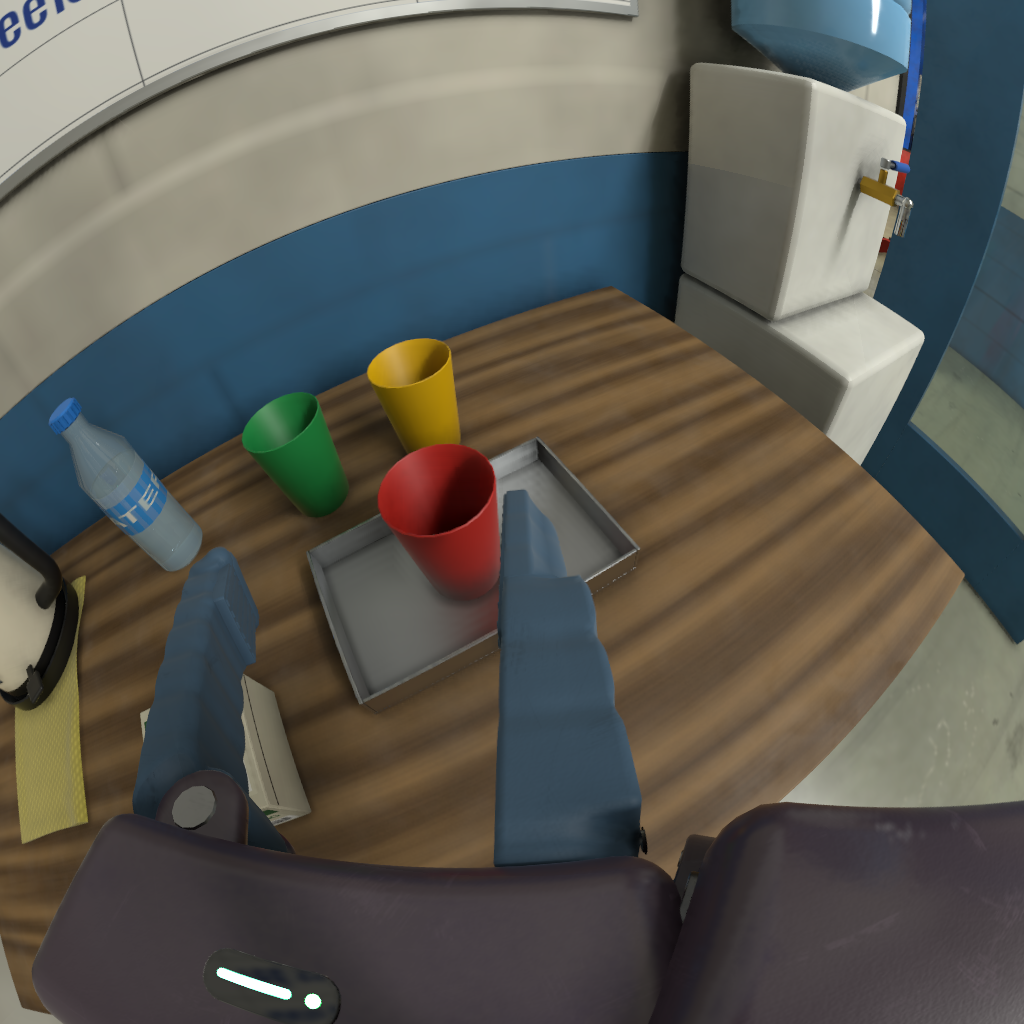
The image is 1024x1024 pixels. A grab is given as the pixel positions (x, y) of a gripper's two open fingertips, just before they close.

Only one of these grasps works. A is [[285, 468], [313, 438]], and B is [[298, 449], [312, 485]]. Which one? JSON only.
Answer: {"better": "B", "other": "finger_hits_object"}

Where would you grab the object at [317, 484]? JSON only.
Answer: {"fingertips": [[266, 487], [341, 429]]}

